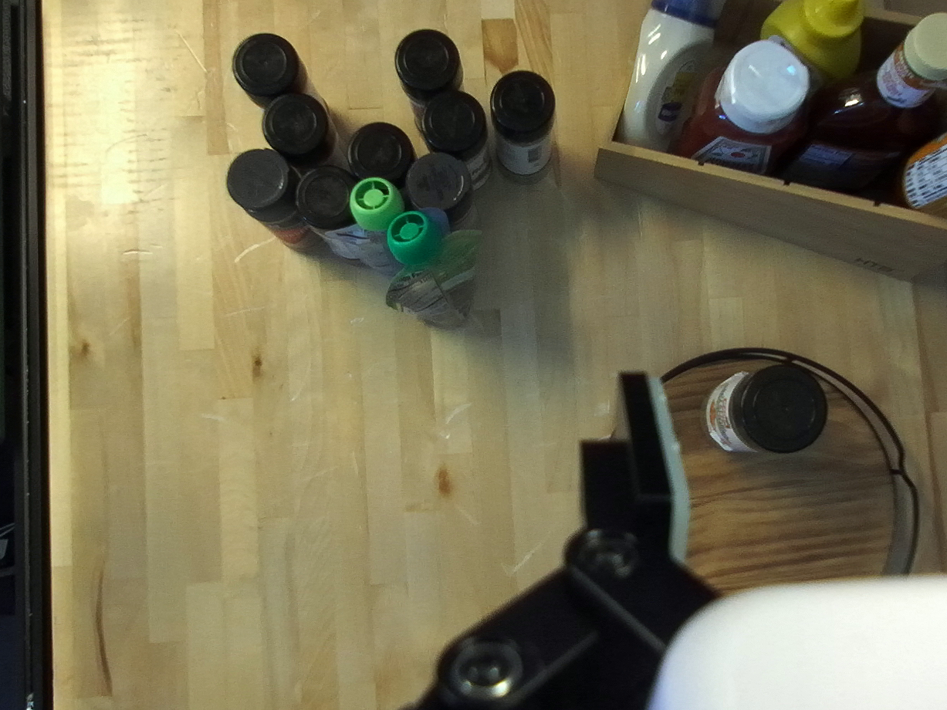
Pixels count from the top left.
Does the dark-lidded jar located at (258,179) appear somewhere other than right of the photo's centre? yes
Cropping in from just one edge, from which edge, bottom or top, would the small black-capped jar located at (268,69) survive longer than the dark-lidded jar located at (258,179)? bottom
